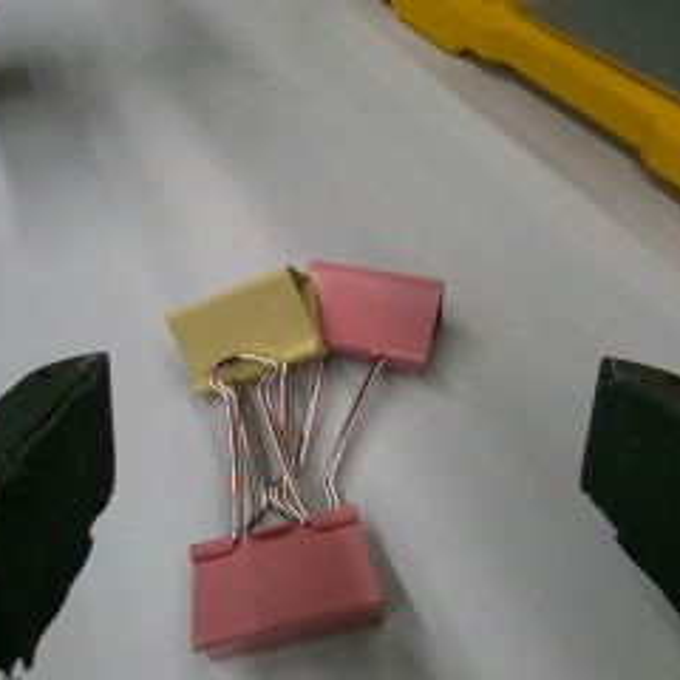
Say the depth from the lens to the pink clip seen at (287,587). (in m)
Roughly 0.14 m.

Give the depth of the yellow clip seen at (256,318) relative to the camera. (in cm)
18 cm, roughly.

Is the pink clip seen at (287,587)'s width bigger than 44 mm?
No

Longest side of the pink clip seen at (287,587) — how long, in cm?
Looks like 4 cm.

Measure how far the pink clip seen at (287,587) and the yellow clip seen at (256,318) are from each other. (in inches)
3 in or so.

